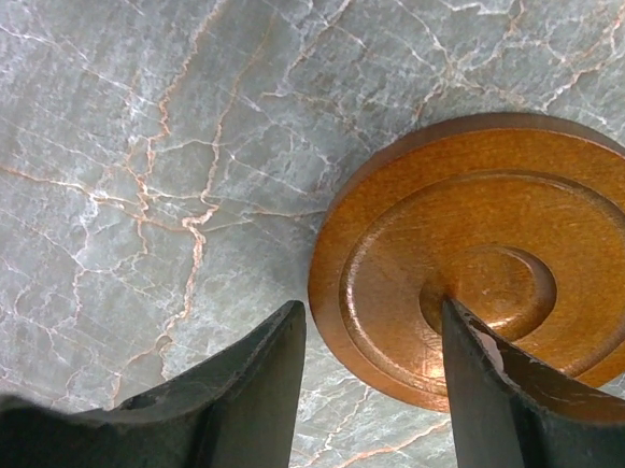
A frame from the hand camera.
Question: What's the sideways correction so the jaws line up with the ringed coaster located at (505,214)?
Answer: 3.6 cm to the right, roughly.

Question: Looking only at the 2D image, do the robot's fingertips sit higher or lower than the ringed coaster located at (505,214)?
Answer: The robot's fingertips are lower in the 2D image.

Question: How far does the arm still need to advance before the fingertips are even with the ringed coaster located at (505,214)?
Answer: About 0.5 cm.

